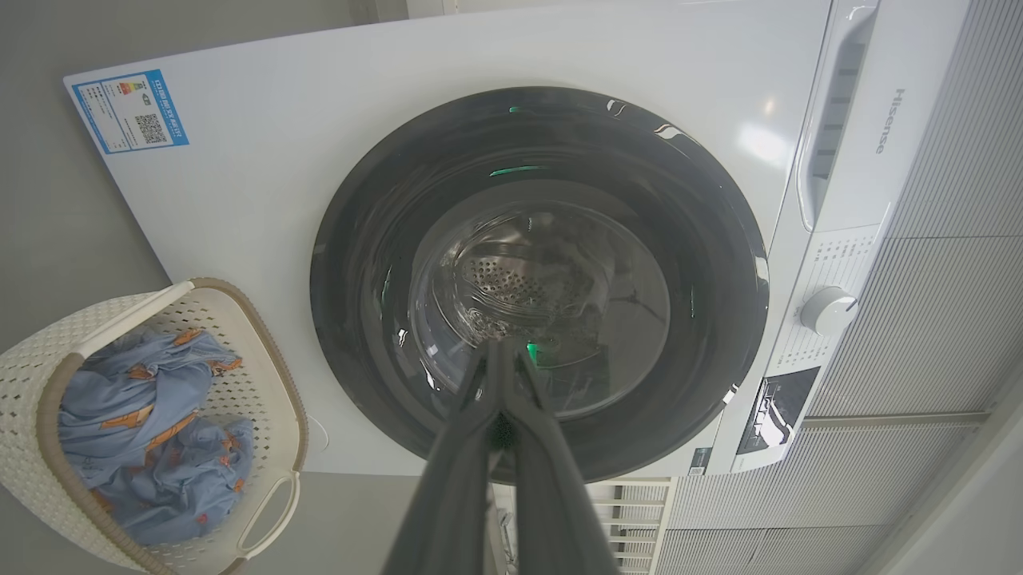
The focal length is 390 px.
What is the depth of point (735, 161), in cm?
34.6
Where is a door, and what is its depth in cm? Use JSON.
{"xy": [360, 319], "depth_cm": 41.9}
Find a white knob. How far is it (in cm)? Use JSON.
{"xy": [829, 310], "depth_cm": 40.0}
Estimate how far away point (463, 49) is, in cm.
31.6
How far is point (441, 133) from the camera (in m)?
0.318
